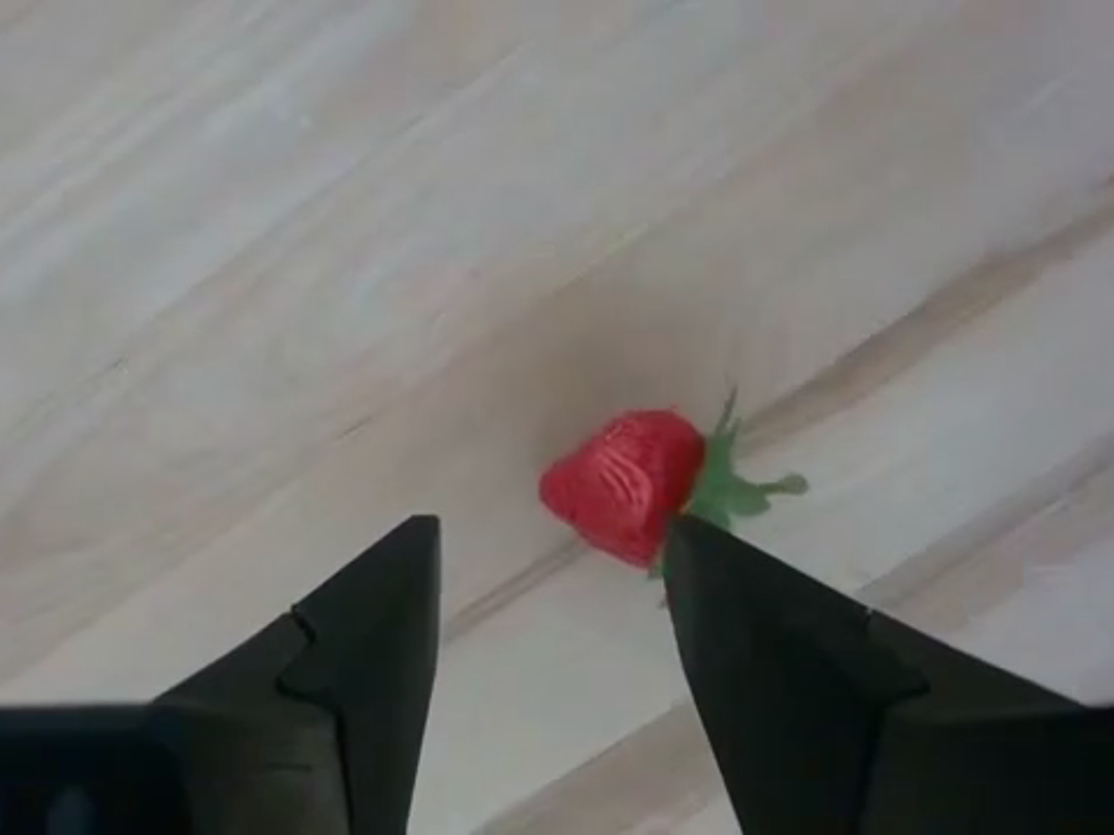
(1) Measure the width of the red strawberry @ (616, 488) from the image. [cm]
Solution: 2.3
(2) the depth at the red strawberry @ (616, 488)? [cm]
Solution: 14.5
